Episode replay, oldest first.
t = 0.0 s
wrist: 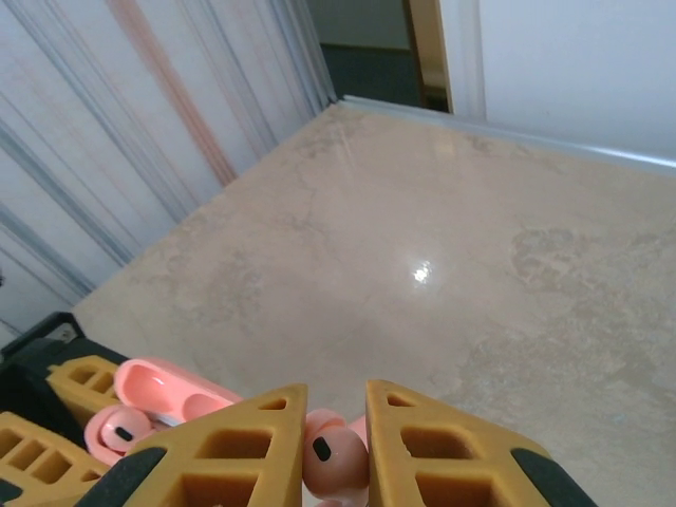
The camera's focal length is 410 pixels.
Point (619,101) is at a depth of 514 millimeters.
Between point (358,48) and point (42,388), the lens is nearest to point (42,388).
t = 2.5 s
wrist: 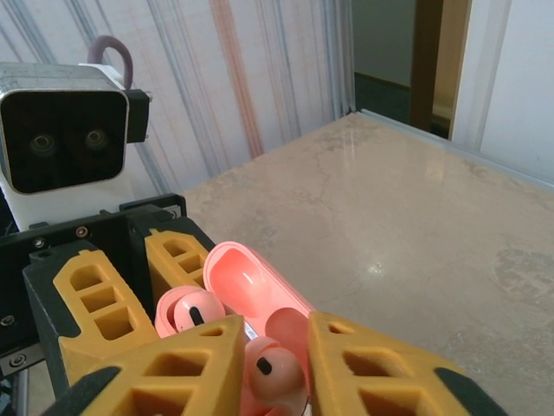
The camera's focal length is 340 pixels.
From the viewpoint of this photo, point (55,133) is 121 millimeters away.
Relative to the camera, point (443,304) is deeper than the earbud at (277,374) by 293 millimeters.
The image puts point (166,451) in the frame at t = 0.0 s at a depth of 63 millimeters.
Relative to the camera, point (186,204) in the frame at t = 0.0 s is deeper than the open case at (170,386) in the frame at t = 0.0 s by 566 millimeters.
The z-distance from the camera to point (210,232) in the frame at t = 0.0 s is 616 millimeters.
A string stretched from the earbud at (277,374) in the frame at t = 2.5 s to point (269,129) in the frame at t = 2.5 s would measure 727 millimeters.
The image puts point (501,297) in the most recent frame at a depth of 371 millimeters.
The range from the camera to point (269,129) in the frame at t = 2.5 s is 778 millimeters.
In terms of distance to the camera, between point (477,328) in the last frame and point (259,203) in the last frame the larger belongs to point (259,203) in the last frame.
